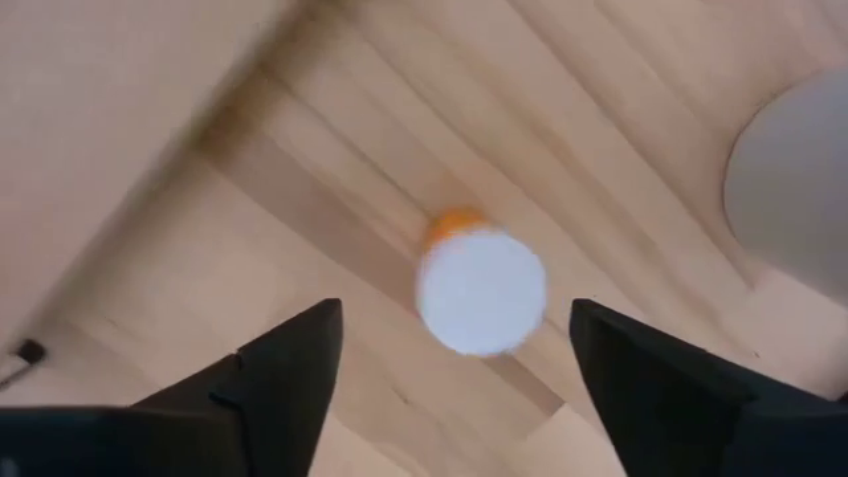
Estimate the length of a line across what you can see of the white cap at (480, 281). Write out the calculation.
Physical span ≈ 4.3 cm
Edges: (480, 229), (480, 354)
Span in the image = 354 - 229 = 125 px
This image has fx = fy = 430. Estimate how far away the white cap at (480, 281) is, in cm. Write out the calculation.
Distance = focal length · physical span / span in the image = 430 · 4.3 / 125 = 14.8 cm
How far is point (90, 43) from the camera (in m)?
0.146
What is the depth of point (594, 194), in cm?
21.2
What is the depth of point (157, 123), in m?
0.154
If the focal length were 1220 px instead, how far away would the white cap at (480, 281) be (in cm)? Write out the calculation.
Distance = focal length · physical span / span in the image = 1220 · 4.3 / 125 = 42.0 cm
